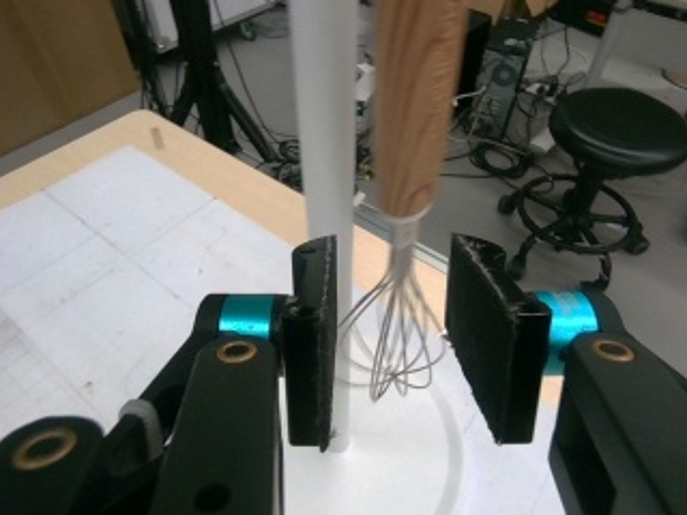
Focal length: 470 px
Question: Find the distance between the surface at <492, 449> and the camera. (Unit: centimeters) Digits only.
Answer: 39

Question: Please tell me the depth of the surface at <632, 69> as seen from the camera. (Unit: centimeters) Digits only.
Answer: 194

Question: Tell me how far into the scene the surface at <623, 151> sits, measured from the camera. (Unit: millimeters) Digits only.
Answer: 1020

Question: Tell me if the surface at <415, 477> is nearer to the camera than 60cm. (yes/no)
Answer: yes

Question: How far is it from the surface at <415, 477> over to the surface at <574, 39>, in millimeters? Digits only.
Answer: 2637

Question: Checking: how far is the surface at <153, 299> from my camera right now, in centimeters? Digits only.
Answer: 49

